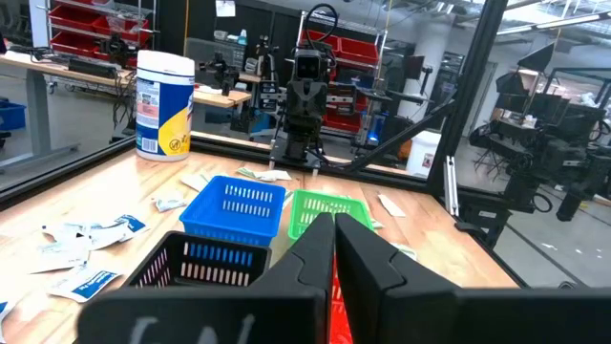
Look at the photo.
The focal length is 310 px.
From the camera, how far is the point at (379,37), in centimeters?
377.0 cm.
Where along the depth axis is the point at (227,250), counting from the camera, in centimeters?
33.1 cm.
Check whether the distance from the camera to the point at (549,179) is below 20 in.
No.
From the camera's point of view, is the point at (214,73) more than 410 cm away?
No.
